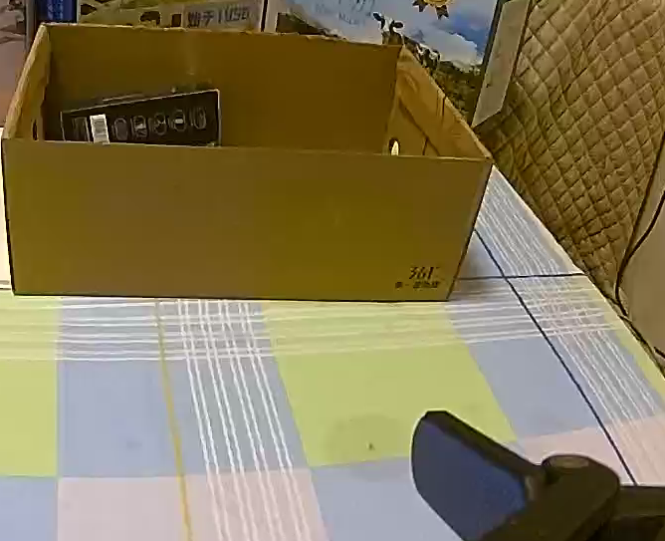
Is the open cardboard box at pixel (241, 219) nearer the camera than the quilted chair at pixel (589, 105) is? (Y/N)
Y
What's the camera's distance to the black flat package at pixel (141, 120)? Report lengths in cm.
~57.4 centimeters
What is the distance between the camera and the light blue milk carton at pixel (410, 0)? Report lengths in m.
~0.770 meters
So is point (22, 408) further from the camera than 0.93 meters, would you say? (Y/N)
N
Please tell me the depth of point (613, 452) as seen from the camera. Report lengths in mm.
~489 millimeters
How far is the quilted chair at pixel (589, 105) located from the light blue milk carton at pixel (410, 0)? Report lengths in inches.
~16.3 inches
